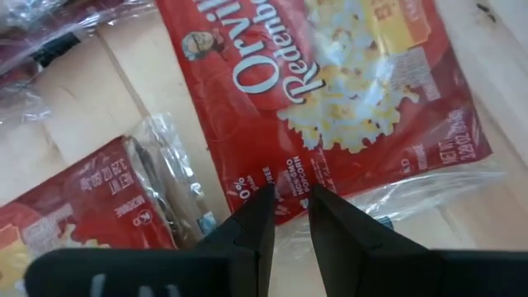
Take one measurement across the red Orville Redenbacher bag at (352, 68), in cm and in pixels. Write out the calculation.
Real size ≈ 11.1 cm
Endpoints: (199, 118), (448, 38)
Apparent size = √((448 - 199)² + (118 - 38)²) = 262 px
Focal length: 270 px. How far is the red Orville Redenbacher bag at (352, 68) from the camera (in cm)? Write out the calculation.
Distance from the camera = focal length · real size / apparent size = 270 · 11.1 / 262 = 11.4 cm
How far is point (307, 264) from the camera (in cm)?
11.1
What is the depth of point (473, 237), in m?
0.109
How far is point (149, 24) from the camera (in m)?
0.120
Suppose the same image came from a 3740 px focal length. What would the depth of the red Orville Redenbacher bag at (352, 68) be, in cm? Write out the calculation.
Distance from the camera = focal length · real size / apparent size = 3740 · 11.1 / 262 = 158.5 cm
